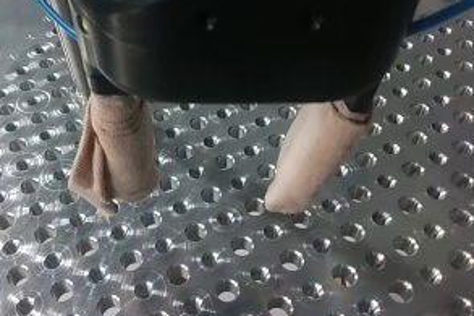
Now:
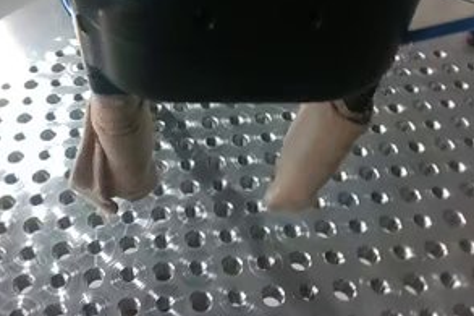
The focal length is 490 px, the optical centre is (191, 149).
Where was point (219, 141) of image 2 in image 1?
[217, 139]
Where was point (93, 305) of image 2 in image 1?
out of view
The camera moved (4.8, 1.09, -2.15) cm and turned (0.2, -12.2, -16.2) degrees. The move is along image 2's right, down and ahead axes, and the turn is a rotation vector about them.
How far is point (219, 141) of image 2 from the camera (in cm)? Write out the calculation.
Match in image 1: (217, 139)
Lens distortion: small
Corrected for the turn = (217, 139) rotated by (-0.2, 12.2, 16.2) degrees = (325, 163)
Disparity in x = 325 - 219 = 106 px
Pixels from centre = 325 - 191 = 134 px
Depth = (focal length * move right - pixels from centre * move ahead) / disparity = (490 * 4.8 - 134 * (-2.15)) / 106 = (2352 - (-288.1)) / 106 = 2640.1 / 106 = 24.9 cm
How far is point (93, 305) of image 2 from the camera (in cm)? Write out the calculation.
Match in image 1: out of view, so can't triangulate
Estimated depth ≈ 19.3 cm
